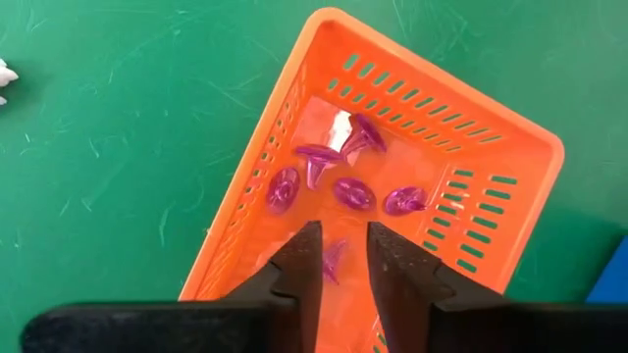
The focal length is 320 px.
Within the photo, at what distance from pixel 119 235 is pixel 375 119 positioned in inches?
5.44

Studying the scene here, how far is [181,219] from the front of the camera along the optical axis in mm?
157

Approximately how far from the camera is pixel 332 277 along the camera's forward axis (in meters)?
0.169

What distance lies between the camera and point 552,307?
35 mm

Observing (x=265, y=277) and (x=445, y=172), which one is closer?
(x=265, y=277)

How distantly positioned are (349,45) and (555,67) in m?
0.149

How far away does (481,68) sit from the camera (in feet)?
0.580

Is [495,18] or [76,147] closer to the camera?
[76,147]

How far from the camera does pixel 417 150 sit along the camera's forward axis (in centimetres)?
16.9

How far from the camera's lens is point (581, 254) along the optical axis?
20.0cm

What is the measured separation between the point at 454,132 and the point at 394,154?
0.034 m

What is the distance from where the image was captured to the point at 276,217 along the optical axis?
161 mm

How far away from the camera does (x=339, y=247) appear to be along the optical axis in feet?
0.553

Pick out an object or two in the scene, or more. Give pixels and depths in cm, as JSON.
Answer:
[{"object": "orange tray", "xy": [510, 156], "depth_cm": 13.7}]

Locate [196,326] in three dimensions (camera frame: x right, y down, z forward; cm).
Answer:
(-1.3, 1.6, 3.5)

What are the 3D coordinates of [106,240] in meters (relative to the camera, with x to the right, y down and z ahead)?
(-0.102, 0.030, 0.153)

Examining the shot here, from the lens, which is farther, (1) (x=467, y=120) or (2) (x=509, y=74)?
(2) (x=509, y=74)

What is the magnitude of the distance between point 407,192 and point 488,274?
5.7cm
